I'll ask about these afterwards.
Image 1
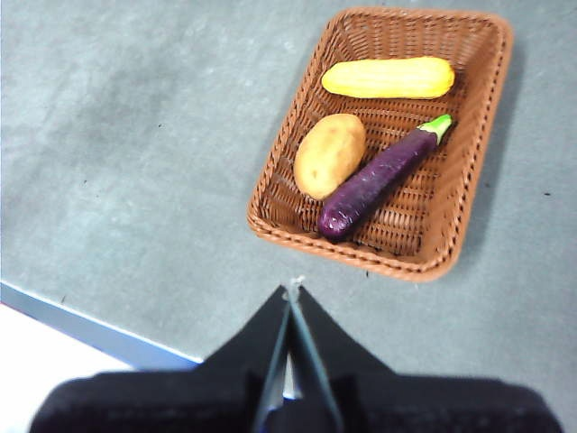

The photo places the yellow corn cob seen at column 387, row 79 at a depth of 41.8 centimetres.
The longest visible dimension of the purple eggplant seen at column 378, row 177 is 17.2 centimetres.
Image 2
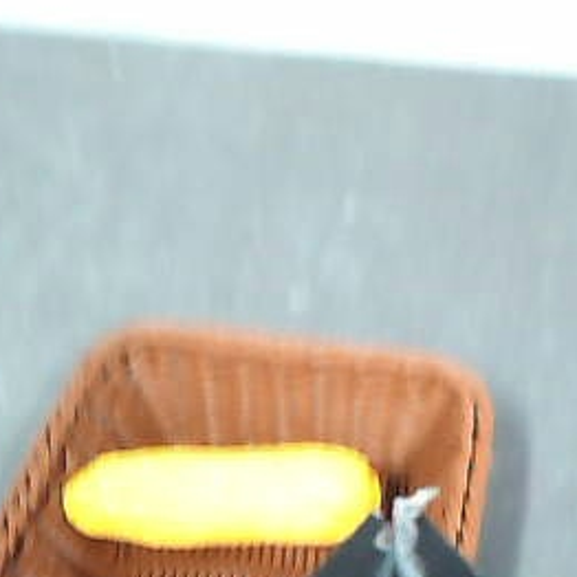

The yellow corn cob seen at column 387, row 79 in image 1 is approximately 3.8 centimetres in width.
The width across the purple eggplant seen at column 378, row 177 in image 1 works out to 3.3 centimetres.
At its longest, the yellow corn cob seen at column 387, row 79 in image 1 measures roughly 13.5 centimetres.
